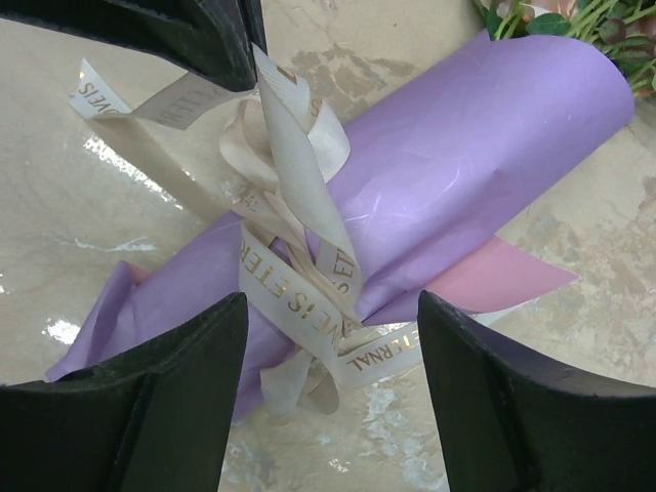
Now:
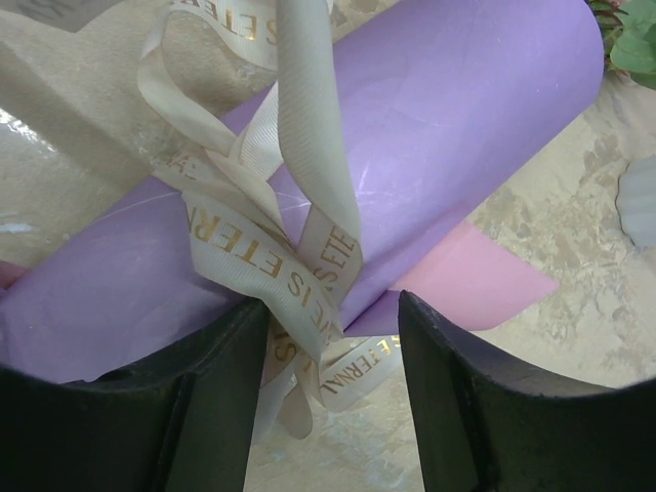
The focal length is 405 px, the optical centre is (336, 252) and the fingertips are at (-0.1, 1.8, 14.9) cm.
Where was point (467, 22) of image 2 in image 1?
[470, 80]
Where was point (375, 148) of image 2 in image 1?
[388, 180]
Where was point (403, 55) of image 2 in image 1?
[414, 111]
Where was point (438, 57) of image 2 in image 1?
[443, 109]
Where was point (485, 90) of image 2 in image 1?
[482, 130]
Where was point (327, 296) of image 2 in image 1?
[337, 302]
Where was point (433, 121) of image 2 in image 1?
[438, 156]
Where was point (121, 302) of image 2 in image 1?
[204, 295]
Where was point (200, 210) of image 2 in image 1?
[243, 240]
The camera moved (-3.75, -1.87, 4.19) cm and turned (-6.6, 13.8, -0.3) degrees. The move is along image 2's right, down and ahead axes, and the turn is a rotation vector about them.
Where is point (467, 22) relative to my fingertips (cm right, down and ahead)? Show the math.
Same point in image 1: (470, 80)
Lens distortion: small
Without the rotation = (470, 80) rotated by (6.6, -13.8, 0.3) degrees = (373, 33)
Parallax in x = 373 - 467 = -94 px
Pixels from centre = 373 - 336 = 37 px
Depth = (focal length × move right - pixels from centre × move ahead) / parallax = (405 × (-3.75) - 37 × 4.19) / (-94) = (-1518.75 - 155.03) / (-94) = -1673.78 / (-94) = 17.8 cm
Right of the camera ≈ 5.9 cm
Down from the camera ≈ -10.2 cm
Offset = (right, down, depth) - fingertips = (5.9, -10.2, 17.8) - (-0.1, 1.8, 14.9) = (6.0, -12.0, 2.9) cm
Would the fingertips close on that exact spot? no
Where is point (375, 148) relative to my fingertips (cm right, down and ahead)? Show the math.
Same point in image 1: (388, 180)
Lens distortion: small
Without the rotation = (388, 180) rotated by (6.6, -13.8, 0.3) degrees = (290, 131)
Parallax in x = 290 - 375 = -85 px
Pixels from centre = 290 - 336 = -46 px
Depth = (focal length × move right - pixels from centre × move ahead) / parallax = (405 × (-3.75) - (-46) × 4.19) / (-85) = (-1518.75 - (-192.74)) / (-85) = -1326.01 / (-85) = 15.6 cm
Right of the camera = (x - centre x) × depth / focal length = (375 - 336) × 15.6 / 405 = 1.5 cm
Down from the camera = (y - centre y) × depth / focal length = (148 - 252) × 15.6 / 405 = -4.0 cm
Offset = (right, down, depth) - fingertips = (1.5, -4.0, 15.6) - (-0.1, 1.8, 14.9) = (1.6, -5.8, 0.7) cm
Would the fingertips close on that exact spot? no
